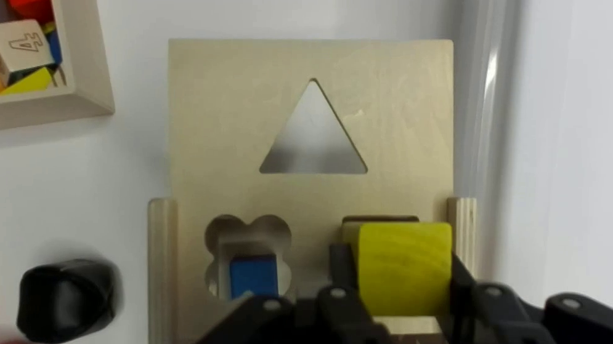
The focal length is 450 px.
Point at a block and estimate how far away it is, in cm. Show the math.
Location: (404, 271)
Opposite edges: (357, 269), (451, 269)
Apparent size = 451 − 357 = 94 px
Real size ≈ 3.0 cm
Depth = focal length × real size ÷ apparent size = 450 × 3.0 ÷ 94 = 14.4 cm
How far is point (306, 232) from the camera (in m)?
0.205
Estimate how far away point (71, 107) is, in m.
0.288
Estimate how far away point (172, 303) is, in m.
0.190
